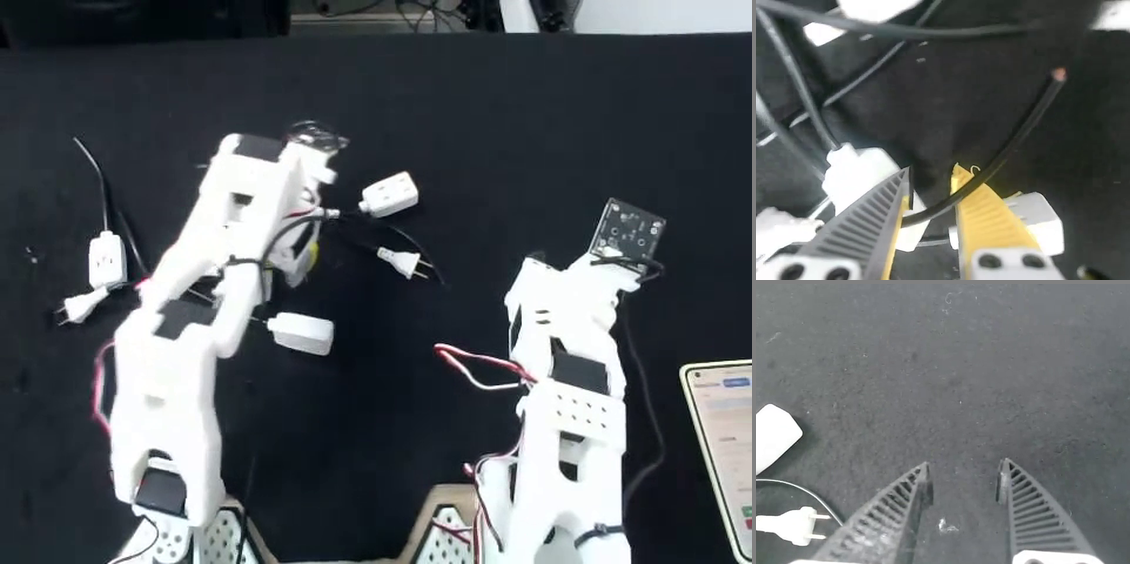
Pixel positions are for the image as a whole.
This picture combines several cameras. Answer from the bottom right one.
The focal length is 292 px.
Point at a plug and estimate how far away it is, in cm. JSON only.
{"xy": [791, 525], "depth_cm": 19.0}
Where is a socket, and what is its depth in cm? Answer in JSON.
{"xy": [771, 435], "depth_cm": 22.3}
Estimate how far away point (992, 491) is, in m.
0.19
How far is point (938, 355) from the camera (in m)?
0.24
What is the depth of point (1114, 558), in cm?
16.3
